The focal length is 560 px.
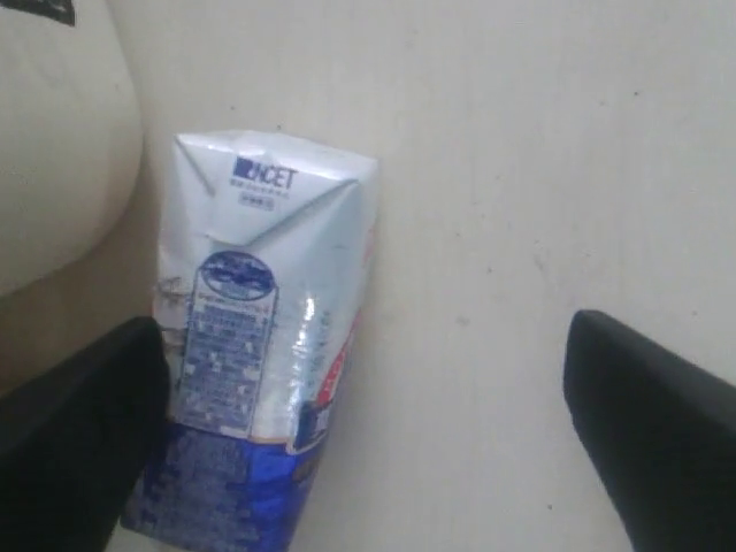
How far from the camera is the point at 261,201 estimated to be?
11.8cm

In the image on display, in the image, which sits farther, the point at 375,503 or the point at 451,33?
the point at 375,503

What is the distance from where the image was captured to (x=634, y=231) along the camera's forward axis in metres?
0.167

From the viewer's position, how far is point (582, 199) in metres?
0.167

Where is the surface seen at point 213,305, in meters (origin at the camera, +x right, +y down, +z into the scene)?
(-0.033, 0.012, 0.124)

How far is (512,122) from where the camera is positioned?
0.167 meters

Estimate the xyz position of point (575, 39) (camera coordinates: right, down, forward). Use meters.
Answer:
(0.059, -0.059, 0.161)

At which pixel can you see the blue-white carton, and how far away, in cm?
(259, 346), 12.5 cm

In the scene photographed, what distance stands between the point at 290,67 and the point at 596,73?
9.0 centimetres

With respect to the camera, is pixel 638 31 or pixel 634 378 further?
pixel 638 31

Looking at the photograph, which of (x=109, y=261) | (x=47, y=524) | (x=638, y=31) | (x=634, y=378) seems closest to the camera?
(x=47, y=524)

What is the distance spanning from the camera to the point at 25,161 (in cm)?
11.5

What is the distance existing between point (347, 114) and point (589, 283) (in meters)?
0.089

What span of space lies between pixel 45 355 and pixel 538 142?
0.181 metres

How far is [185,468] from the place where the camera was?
13.4cm

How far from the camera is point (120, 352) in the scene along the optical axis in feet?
0.332

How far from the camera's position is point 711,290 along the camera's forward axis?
6.52 inches

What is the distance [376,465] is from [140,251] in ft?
0.350
